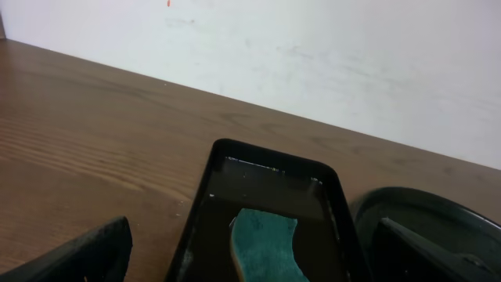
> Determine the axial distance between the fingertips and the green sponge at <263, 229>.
Approx. 5.0 inches
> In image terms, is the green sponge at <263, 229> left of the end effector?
No
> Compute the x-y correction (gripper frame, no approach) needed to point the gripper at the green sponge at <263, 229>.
Right by 0.4 inches, then down by 5.0 inches
